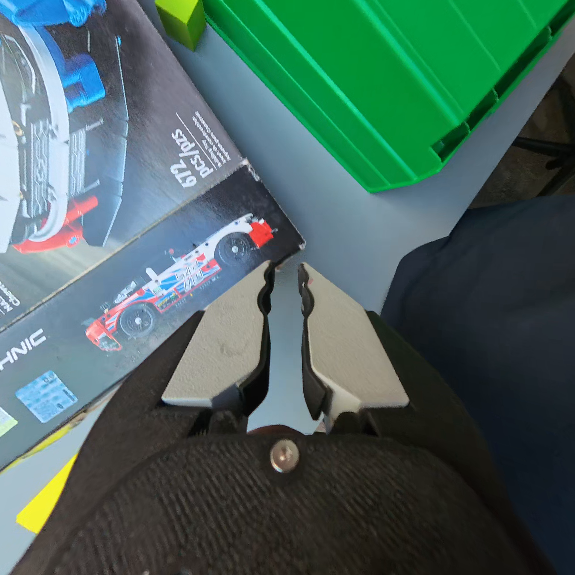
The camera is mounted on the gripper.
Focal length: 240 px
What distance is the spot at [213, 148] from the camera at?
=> approximately 6.2 inches
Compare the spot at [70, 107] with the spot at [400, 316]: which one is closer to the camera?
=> the spot at [70, 107]
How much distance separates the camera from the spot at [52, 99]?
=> approximately 5.6 inches
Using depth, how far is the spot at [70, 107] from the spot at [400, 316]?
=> approximately 12.1 inches
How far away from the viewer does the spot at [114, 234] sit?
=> approximately 6.0 inches
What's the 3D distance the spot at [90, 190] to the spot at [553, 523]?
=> approximately 12.2 inches
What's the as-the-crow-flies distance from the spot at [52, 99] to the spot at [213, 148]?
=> approximately 3.7 inches
